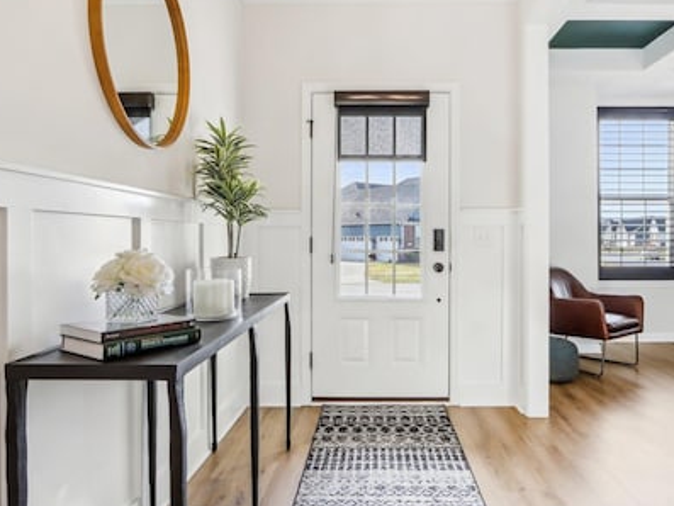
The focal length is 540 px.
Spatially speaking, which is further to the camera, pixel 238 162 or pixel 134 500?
pixel 238 162

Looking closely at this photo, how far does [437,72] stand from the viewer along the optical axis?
136 inches

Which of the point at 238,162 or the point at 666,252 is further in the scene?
the point at 666,252

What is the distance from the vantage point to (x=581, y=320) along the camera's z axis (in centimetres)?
417

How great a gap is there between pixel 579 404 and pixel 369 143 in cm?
219

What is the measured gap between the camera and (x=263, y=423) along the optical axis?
3.30 m

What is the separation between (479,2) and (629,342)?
12.0 feet

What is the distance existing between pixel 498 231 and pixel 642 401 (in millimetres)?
1499

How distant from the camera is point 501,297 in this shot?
11.3 feet

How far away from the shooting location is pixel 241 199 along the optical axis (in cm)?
271

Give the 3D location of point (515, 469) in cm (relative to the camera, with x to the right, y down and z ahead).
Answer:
(85, 102, 254)

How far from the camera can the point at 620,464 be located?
8.41 ft

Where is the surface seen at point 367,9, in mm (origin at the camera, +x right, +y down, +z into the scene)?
(207, -1591, 3489)

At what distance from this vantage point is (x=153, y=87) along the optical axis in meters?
2.17

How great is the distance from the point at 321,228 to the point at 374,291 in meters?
0.54

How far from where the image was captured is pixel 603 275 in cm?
522

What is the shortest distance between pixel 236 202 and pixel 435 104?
60.8 inches

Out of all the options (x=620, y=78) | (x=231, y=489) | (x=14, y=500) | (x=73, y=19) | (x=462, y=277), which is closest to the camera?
(x=14, y=500)

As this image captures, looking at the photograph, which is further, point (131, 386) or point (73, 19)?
point (131, 386)

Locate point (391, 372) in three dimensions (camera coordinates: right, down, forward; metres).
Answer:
(0.37, 0.78, 3.57)

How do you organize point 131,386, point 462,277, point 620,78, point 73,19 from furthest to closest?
point 620,78, point 462,277, point 131,386, point 73,19

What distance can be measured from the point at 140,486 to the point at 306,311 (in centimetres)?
164

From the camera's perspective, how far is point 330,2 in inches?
138
